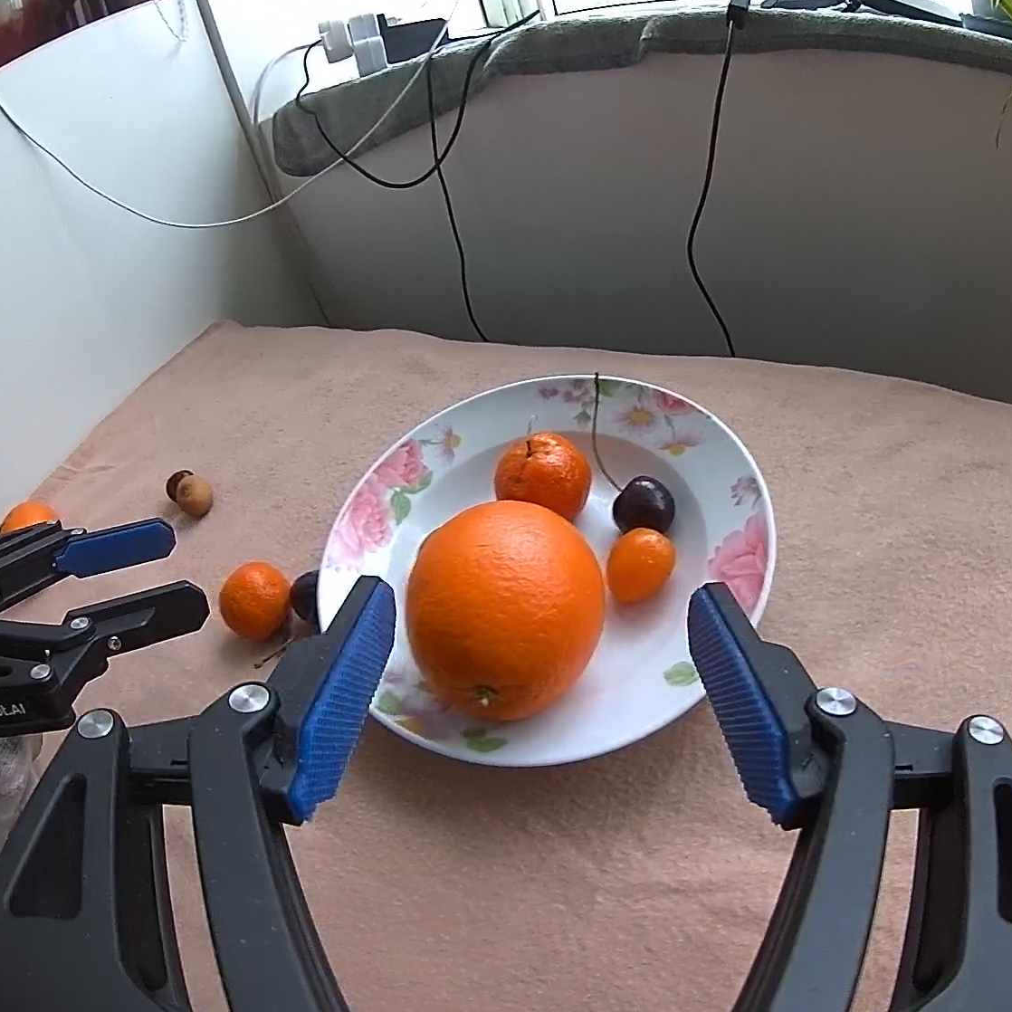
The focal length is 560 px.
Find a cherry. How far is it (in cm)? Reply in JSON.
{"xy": [643, 504], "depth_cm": 21.4}
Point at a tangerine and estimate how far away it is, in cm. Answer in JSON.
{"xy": [541, 474], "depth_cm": 22.1}
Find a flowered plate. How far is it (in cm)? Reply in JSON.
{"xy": [749, 509], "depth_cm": 19.3}
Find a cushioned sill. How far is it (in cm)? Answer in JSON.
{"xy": [623, 47], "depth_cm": 31.3}
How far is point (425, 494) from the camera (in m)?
0.25
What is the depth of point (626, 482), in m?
0.24
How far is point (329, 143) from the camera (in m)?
0.47
